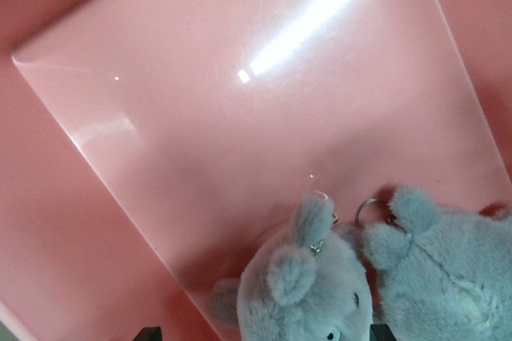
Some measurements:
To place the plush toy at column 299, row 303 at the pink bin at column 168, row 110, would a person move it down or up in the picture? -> up
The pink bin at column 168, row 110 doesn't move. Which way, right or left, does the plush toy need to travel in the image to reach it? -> left
